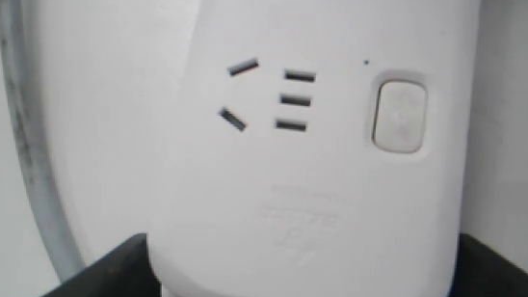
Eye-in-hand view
### In a horizontally flipped copy of this image, which side of the strip at (311, 202) would the switch at (399, 115) be on, right or left?
[a] right
[b] left
b

### Suppose the strip at (311, 202) stays put and the switch at (399, 115) gets nudged away from it. Seen from the camera, does the switch at (399, 115) slide left or right?
[a] left
[b] right
b

### In image coordinates where y increases downward, which object has the smaller y value: the switch at (399, 115) or the strip at (311, 202)?
[a] the switch
[b] the strip
a

